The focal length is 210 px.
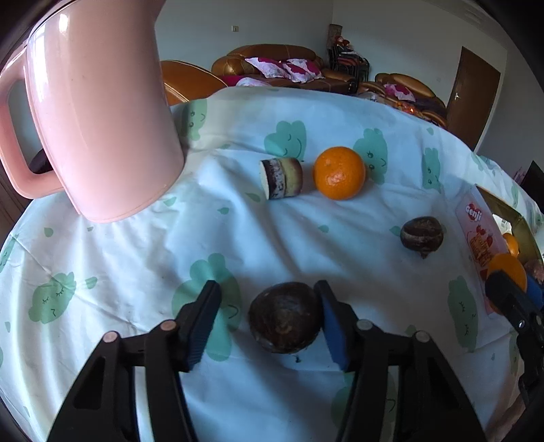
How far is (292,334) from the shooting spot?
0.089 metres

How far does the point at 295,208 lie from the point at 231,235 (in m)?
0.057

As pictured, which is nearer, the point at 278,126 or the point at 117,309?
the point at 117,309

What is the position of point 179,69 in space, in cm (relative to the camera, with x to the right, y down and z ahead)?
(-43.8, -82.5, 74.5)

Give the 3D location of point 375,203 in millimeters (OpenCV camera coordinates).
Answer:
(105, -28, 178)

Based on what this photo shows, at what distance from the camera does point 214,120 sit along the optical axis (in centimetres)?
20.4

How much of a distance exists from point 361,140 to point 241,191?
0.147 meters

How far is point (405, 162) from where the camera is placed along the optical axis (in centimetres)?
19.4

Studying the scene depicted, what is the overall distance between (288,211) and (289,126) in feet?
0.340

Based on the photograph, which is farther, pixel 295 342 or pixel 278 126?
pixel 278 126

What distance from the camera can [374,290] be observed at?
0.124m

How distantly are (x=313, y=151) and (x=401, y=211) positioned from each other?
0.361 ft

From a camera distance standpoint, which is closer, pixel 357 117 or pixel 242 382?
pixel 242 382

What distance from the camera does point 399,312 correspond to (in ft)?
0.369

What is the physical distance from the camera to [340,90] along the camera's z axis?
2.318 metres

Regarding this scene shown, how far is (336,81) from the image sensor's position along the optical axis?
7.532 ft

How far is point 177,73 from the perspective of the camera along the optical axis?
0.736 m
